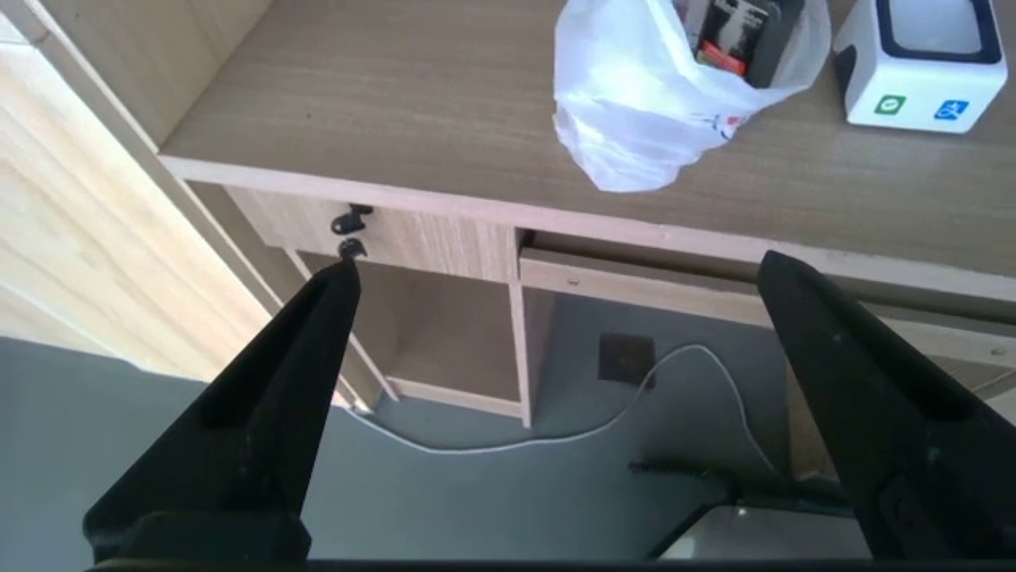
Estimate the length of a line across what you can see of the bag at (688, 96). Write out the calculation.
True size ≈ 17.0 cm
Edge pixels: (554, 96), (789, 96)
Size in the image = 789 − 554 = 235 px
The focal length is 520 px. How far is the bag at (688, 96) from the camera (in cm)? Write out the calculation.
Distance = focal length × true size ÷ size in the image = 520 × 17.0 ÷ 235 = 37.6 cm
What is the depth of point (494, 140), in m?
0.453
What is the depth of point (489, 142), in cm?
45.2
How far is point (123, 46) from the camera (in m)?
0.415
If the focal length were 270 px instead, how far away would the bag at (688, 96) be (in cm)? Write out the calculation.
Distance = focal length × true size ÷ size in the image = 270 × 17.0 ÷ 235 = 19.5 cm
